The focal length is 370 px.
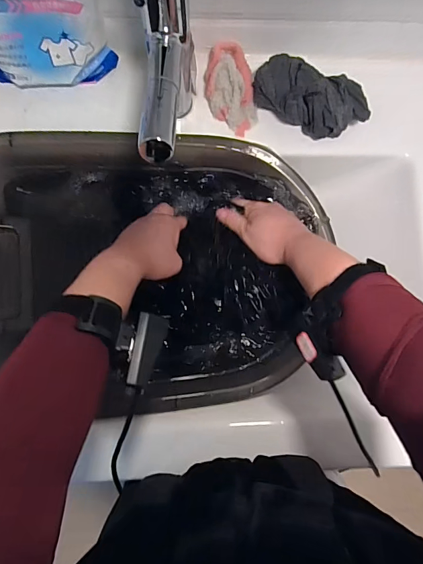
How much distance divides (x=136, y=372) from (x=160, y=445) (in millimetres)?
139

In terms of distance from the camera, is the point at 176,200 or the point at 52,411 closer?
the point at 52,411

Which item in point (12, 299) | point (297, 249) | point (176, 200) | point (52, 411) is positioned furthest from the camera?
point (176, 200)

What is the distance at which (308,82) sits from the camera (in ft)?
1.355

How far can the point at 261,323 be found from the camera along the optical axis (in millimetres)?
494

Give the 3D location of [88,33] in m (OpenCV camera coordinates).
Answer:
(-0.135, -0.272, 0.409)

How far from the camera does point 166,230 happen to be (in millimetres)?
419

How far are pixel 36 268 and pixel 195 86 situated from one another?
0.977 feet

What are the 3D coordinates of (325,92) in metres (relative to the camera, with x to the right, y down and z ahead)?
(0.131, -0.217, 0.425)

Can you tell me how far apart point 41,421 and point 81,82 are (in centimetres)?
40.5

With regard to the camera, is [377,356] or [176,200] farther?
[176,200]

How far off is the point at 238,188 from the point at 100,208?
17.9 centimetres

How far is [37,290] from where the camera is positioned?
437 mm

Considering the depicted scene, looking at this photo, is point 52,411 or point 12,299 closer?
point 52,411

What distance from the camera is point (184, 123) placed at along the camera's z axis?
0.471 metres

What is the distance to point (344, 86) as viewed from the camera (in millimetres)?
429

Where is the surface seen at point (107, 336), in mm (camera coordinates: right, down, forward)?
(-85, 44, 308)

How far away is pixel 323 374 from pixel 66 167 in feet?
1.287

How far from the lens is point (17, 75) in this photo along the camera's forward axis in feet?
1.445

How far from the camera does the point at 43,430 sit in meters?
0.262

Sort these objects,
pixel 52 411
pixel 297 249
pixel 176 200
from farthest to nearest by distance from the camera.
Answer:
pixel 176 200, pixel 297 249, pixel 52 411

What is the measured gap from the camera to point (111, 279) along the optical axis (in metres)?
0.331

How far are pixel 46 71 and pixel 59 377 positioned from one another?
362mm
